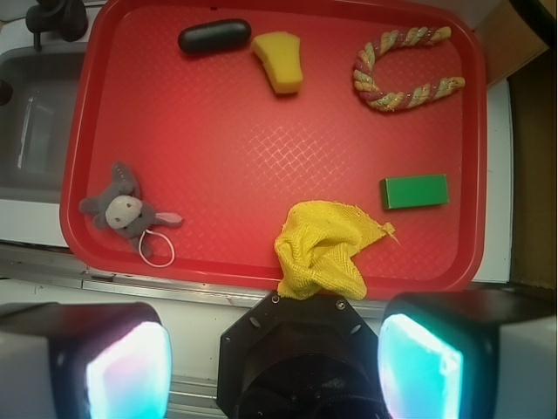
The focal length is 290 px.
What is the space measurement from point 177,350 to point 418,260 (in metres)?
0.258

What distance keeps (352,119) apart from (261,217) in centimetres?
13.7

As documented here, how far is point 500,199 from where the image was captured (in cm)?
29.3

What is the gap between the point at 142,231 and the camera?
277 mm

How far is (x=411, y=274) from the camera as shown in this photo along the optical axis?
28.3 cm

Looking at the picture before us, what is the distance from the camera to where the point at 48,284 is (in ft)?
0.946

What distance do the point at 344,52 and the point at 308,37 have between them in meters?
0.042

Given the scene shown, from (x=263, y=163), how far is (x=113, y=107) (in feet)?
0.560

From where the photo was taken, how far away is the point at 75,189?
283 mm

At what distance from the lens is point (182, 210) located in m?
0.290

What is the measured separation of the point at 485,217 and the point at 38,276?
1.520 feet

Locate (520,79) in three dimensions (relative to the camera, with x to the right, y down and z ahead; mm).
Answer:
(282, -148, 285)

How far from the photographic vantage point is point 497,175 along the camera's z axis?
0.295m

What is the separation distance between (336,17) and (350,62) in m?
0.054

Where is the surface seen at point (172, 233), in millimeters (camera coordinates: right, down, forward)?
(-93, 20, 288)

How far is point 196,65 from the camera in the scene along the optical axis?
29.8 cm

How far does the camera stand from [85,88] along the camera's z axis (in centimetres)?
28.6

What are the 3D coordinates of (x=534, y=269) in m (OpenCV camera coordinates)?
(0.280, 0.058, 0.272)
